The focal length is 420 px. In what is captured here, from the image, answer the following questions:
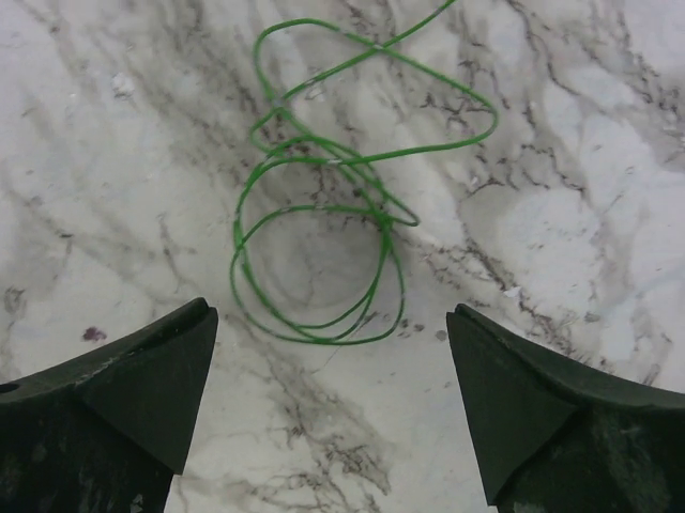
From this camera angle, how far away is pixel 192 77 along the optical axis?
14.9 cm

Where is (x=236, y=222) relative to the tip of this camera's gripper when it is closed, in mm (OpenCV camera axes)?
(-38, -34, 20)

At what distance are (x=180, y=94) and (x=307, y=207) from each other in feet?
0.203

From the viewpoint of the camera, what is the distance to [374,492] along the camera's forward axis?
22.8 centimetres

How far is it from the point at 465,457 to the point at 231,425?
0.125m

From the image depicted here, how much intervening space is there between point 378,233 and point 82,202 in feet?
0.385

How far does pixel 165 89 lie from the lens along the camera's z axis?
0.492 feet

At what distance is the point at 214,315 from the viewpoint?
15.1 cm

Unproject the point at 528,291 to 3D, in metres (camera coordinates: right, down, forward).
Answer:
(0.083, 0.014, 0.191)

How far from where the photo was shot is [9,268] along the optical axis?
169mm

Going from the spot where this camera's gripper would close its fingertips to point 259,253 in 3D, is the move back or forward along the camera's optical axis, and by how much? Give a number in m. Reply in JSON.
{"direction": "forward", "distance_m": 0.026}

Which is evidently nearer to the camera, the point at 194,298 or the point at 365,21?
the point at 365,21

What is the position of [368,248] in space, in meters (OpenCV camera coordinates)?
(0.010, -0.005, 0.178)

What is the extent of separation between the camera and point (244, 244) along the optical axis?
173mm

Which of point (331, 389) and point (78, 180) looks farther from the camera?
point (331, 389)

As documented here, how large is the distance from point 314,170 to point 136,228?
2.95 inches

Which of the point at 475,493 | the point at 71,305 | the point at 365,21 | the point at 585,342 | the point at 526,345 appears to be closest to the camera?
the point at 526,345

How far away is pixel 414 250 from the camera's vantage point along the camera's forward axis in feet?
0.588

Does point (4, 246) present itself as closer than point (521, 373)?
No

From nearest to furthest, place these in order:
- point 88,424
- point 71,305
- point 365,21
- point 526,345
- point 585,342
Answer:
point 88,424, point 526,345, point 365,21, point 71,305, point 585,342

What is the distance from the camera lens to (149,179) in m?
0.161

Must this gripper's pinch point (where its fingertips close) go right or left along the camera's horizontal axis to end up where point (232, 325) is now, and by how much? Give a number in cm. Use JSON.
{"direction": "left", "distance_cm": 4.4}

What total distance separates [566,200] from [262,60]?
0.134m

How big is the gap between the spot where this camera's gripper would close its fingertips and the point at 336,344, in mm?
48

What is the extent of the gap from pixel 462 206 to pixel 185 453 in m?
0.135

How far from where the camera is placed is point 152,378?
102 mm

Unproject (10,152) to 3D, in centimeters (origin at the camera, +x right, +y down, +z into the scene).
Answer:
(-12.4, -4.0, 15.3)
